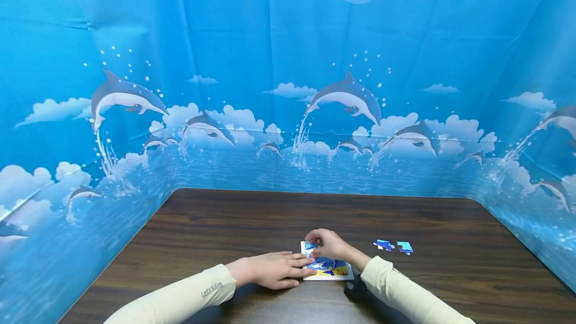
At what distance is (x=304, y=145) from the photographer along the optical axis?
0.663 metres

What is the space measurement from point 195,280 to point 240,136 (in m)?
0.421

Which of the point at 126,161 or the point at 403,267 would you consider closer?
the point at 403,267

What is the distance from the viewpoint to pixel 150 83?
23.00 inches

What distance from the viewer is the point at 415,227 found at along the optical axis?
61.0 cm

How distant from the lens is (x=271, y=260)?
45.6 cm

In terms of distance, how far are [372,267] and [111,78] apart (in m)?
0.705

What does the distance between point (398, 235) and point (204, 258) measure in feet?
1.617

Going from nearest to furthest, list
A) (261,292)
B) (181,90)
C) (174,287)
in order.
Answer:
1. (174,287)
2. (261,292)
3. (181,90)

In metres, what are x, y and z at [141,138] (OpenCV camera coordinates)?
(-0.396, -0.070, 0.613)

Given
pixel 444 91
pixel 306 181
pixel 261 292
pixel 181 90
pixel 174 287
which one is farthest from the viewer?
pixel 306 181

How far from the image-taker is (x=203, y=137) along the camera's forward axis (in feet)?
2.221

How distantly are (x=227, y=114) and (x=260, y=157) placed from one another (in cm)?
16.8

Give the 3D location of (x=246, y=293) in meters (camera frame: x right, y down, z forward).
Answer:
(-0.086, 0.301, 0.464)

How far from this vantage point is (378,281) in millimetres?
383

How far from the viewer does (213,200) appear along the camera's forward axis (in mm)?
776

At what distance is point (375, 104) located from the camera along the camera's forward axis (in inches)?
22.49

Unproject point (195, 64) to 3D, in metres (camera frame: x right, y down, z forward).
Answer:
(-0.233, -0.274, 0.570)

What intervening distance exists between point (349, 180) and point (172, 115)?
0.575 m

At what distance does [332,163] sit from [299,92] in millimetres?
255

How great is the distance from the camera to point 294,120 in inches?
24.29

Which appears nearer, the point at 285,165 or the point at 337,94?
the point at 337,94

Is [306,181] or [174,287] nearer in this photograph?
[174,287]
